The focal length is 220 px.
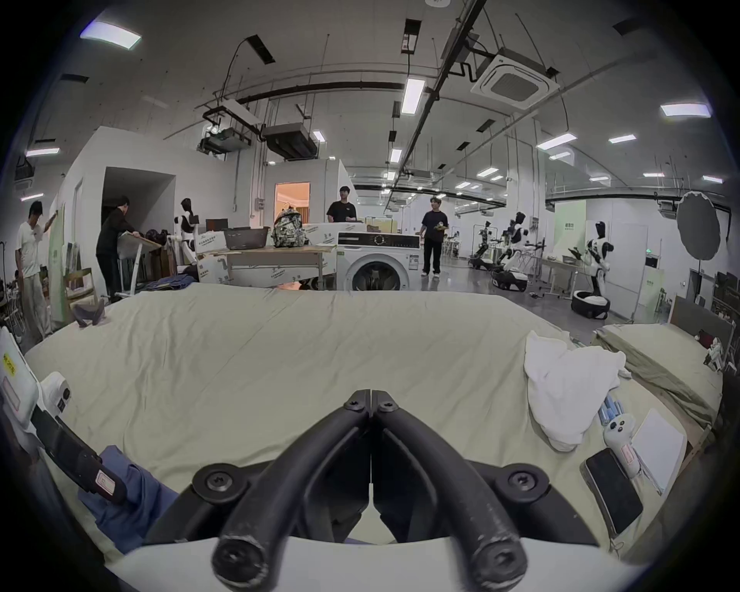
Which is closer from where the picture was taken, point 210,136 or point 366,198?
point 210,136

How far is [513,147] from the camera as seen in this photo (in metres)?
4.684

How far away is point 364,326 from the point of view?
633 millimetres

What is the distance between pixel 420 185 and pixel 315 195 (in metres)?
3.846

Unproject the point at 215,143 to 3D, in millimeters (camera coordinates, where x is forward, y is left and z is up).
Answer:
(3753, 3940, 3909)

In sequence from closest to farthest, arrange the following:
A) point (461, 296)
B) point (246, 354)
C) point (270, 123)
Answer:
point (246, 354), point (461, 296), point (270, 123)

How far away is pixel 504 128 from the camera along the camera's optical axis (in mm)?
4101

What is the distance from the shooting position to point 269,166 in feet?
18.217

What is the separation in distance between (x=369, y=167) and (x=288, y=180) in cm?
304.5

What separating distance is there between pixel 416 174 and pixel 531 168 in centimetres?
400.7

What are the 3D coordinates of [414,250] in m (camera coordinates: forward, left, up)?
(1.481, -0.307, 0.316)

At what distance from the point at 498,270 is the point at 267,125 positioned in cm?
692.8

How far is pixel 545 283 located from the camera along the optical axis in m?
4.391

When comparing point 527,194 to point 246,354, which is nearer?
point 246,354

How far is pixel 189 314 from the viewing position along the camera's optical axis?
0.604 meters

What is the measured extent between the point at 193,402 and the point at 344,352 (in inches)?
13.37

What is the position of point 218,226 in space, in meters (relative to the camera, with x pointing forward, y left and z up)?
(4.526, 3.833, 1.760)

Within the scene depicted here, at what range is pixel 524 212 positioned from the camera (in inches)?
199.14

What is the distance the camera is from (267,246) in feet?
4.657

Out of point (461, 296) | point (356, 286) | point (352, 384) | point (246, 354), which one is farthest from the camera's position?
point (356, 286)

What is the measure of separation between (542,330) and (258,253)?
1.532m

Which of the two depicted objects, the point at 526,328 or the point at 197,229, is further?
the point at 197,229

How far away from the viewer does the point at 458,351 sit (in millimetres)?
504
